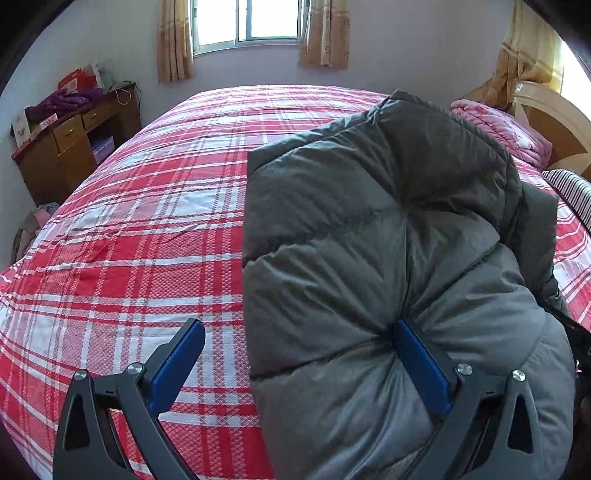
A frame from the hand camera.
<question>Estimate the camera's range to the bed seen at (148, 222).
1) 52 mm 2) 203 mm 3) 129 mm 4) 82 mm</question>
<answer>2)</answer>
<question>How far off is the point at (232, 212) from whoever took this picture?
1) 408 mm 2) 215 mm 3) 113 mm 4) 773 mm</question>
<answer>2)</answer>
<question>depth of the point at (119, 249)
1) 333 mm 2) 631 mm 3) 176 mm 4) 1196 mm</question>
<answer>3)</answer>
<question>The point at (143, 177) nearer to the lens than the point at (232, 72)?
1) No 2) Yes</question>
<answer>2)</answer>
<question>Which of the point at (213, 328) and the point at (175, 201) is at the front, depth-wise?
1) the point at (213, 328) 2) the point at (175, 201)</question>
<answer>1)</answer>
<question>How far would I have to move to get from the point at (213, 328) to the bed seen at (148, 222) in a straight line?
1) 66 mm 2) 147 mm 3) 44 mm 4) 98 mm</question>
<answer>2)</answer>
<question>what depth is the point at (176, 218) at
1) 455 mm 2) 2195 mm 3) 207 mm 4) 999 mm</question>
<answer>3)</answer>
